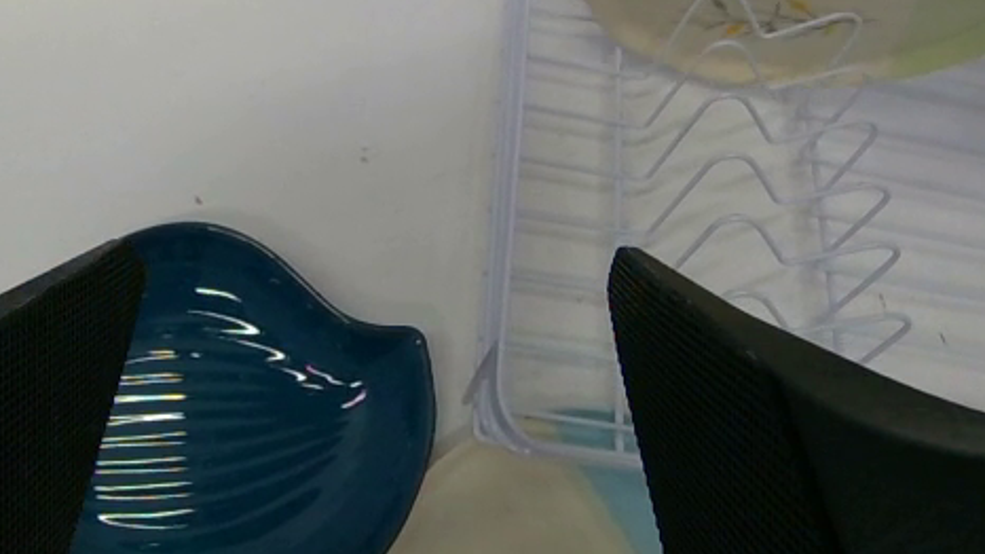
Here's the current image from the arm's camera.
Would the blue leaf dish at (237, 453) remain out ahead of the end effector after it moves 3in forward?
no

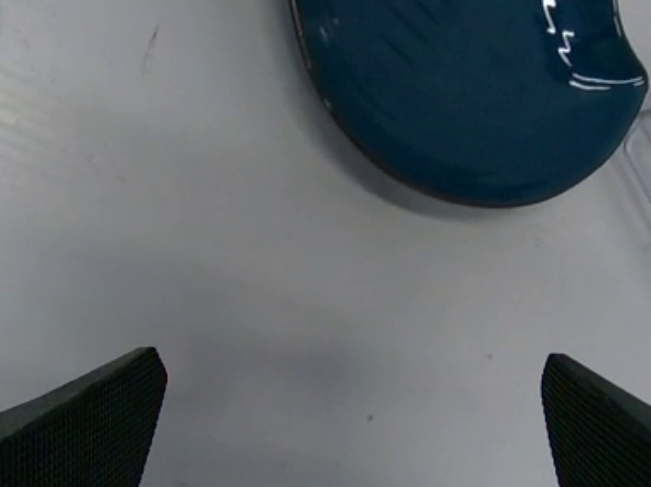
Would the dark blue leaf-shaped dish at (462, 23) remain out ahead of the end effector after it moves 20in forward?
no

